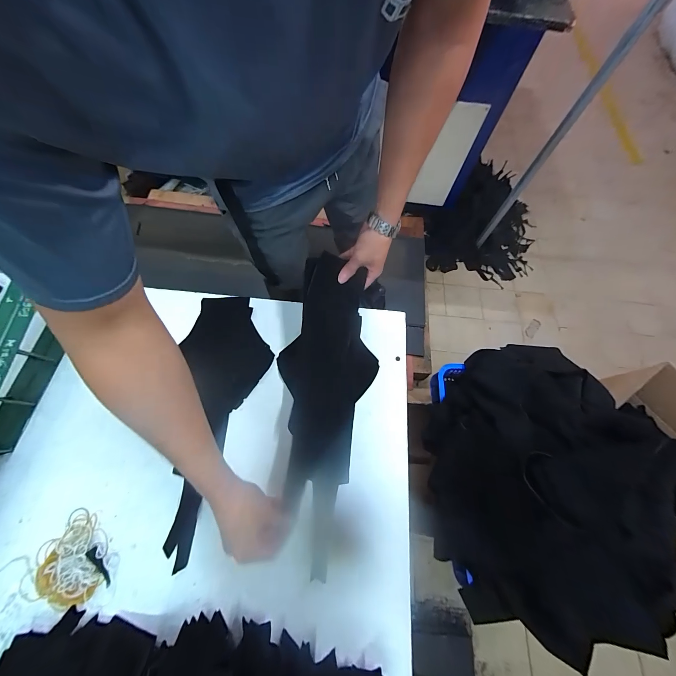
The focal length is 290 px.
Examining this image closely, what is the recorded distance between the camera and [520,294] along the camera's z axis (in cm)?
157.8

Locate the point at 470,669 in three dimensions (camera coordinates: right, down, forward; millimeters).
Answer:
(433, 1086, 945)

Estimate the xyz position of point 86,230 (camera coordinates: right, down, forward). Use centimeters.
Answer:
(-18.6, -7.9, 21.3)

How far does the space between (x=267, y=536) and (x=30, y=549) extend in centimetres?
41.3

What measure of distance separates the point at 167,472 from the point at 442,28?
73.6 centimetres

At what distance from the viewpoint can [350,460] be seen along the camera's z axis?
549 millimetres

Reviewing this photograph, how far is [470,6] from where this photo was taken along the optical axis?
288mm

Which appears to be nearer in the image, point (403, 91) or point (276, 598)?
point (403, 91)

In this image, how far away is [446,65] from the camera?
0.326m

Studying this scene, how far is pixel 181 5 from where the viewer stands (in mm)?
152

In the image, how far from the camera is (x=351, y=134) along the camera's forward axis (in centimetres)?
52.2

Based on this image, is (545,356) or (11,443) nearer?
(11,443)

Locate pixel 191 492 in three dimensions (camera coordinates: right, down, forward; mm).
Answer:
(-259, 273, 509)

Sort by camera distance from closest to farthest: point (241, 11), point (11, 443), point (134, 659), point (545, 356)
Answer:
point (241, 11) < point (134, 659) < point (11, 443) < point (545, 356)

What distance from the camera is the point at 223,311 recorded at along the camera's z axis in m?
0.637

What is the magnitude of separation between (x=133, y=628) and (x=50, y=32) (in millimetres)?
685

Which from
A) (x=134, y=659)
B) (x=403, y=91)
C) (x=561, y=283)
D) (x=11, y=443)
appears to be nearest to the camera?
(x=403, y=91)

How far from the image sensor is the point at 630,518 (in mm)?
511

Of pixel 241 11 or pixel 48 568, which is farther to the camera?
pixel 48 568

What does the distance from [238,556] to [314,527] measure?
16.5cm

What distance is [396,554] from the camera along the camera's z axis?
48.7 centimetres

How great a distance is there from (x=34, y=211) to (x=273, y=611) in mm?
588

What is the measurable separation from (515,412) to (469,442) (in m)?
0.149
